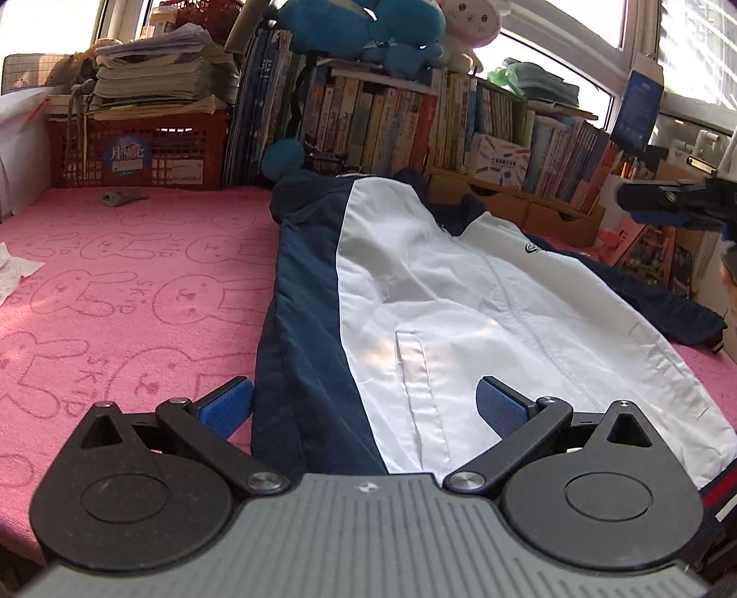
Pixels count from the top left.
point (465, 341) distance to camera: 26.4 centimeters
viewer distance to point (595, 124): 65.3 centimeters
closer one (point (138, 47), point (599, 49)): point (138, 47)
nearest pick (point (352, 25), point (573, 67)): point (352, 25)
